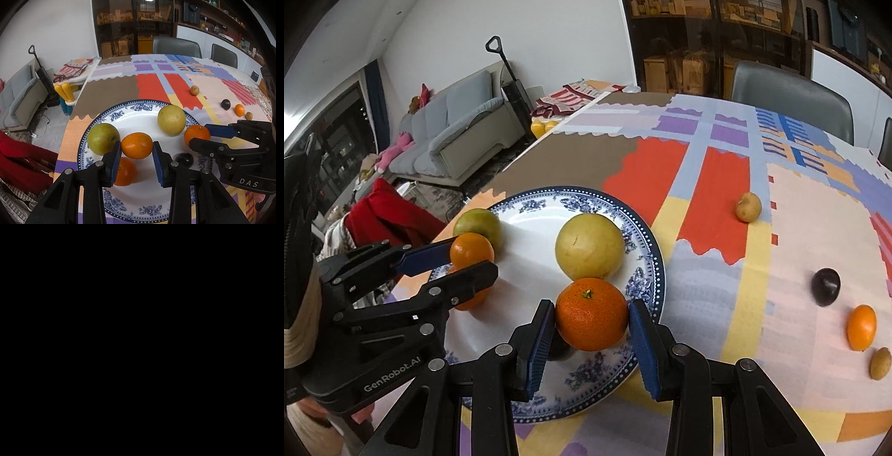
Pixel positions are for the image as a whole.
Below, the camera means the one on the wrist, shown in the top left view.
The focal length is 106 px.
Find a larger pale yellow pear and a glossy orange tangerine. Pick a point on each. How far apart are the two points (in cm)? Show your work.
Larger pale yellow pear: at (171, 120), depth ~ 14.8 cm
Glossy orange tangerine: at (137, 145), depth ~ 10.3 cm
Offset across the image ~ 5.6 cm
Depth offset = 14.8 - 10.3 = 4.5 cm
Straight-line distance = sqrt(offset across the image**2 + depth offset**2) = sqrt(5.6**2 + 4.5**2) = 7.2 cm
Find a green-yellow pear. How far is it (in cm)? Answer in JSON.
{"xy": [103, 138], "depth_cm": 12.9}
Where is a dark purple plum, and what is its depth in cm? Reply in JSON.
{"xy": [183, 159], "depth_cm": 12.6}
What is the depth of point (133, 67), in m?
0.38
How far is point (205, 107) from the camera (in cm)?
22.3
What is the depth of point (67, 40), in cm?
92.4
